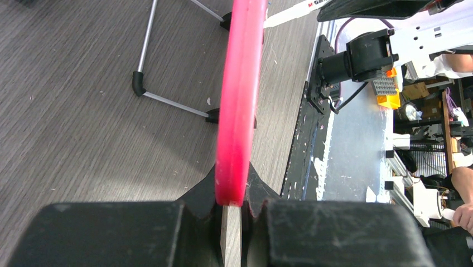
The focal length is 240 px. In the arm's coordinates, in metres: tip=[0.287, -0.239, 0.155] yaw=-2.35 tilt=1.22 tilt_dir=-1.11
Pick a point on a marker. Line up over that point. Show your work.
Marker: at (294, 11)
Going straight down, the gripper lands at: (144, 173)
Error right in the image: about 0.049 m
Error up in the image: about 0.124 m
Image right, in the arm's axes = (cos(yaw), sin(yaw)) = (cos(-2.35), sin(-2.35)) = (-0.703, -0.711)
Image up, in the arm's axes = (-sin(yaw), cos(yaw)) = (0.711, -0.703)
Move = error right * image right + error up * image up = 0.049 * (-0.703, -0.711) + 0.124 * (0.711, -0.703) = (0.054, -0.122) m
Goal = tip + move = (0.287, -0.239) + (0.054, -0.122) = (0.341, -0.361) m
Length of the move = sqrt(0.054^2 + (-0.122)^2) = 0.133 m
Lined up already (within 0.02 m)? 0.133 >= 0.02, so no
